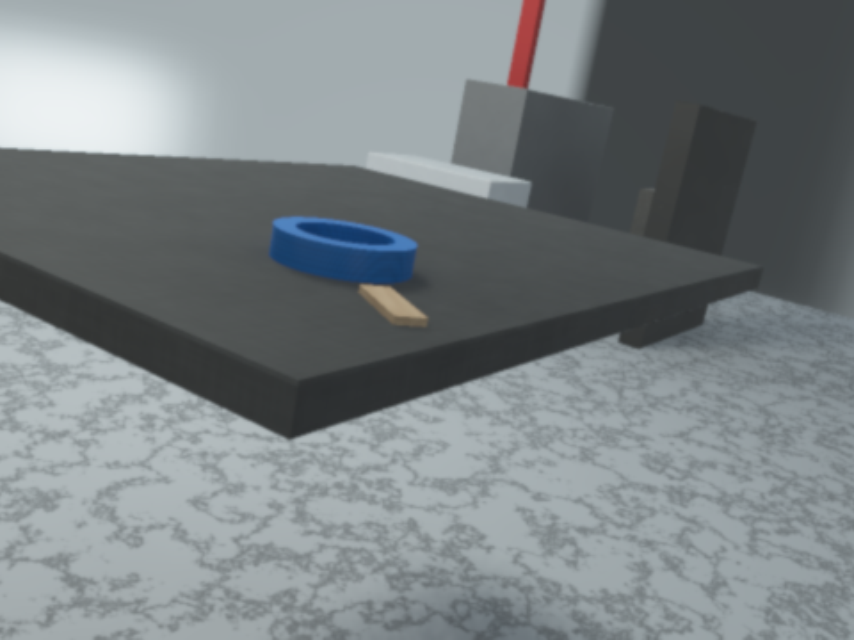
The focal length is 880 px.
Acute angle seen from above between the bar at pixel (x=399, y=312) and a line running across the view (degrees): 69
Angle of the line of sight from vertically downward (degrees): 76
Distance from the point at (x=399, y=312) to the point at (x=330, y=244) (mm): 102
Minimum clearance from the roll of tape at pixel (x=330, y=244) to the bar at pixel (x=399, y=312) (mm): 30
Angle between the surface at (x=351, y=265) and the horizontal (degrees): 90
